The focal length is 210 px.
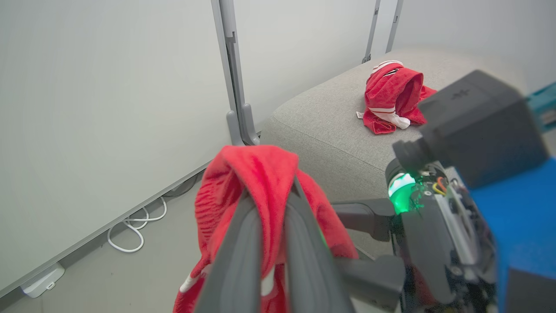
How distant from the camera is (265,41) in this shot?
0.80 metres

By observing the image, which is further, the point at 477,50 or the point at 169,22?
the point at 477,50

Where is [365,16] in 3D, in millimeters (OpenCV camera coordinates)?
(524, -809, 1268)

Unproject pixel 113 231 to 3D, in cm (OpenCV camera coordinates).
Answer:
(-55.7, 27.2, 69.0)

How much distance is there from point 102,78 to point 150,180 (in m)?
0.33

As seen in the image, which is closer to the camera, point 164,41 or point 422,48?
point 164,41

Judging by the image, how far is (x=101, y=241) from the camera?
0.67 meters

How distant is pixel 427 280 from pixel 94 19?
2.184ft

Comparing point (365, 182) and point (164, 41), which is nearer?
point (365, 182)

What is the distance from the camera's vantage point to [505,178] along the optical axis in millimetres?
69

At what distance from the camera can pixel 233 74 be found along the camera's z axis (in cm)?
76.2

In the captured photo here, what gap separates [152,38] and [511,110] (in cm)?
66.9

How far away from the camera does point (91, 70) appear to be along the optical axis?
0.46 metres

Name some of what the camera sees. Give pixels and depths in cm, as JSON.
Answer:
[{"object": "red garment", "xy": [252, 174], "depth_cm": 8.0}, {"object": "seat", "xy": [325, 131], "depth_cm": 48.5}]

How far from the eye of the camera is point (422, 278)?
0.10 m

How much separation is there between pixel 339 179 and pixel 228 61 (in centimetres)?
55.2

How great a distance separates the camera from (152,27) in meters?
0.52

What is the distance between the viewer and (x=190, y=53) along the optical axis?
0.61m
